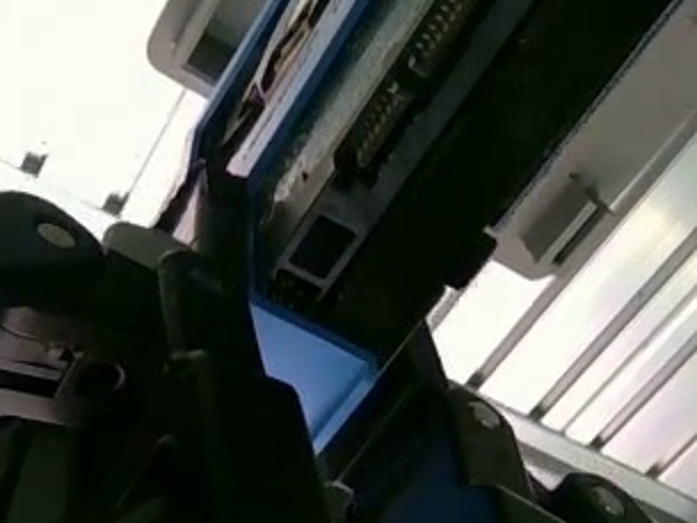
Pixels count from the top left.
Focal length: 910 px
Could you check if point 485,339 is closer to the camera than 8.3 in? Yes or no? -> No
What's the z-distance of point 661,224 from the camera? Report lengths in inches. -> Roughly 17.0 in
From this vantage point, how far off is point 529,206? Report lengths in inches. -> Roughly 16.2 in
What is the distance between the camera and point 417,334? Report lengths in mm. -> Roughly 146 mm
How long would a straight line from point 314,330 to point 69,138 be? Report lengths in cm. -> Roughly 28.7 cm
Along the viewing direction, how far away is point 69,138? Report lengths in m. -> Roughly 0.385 m
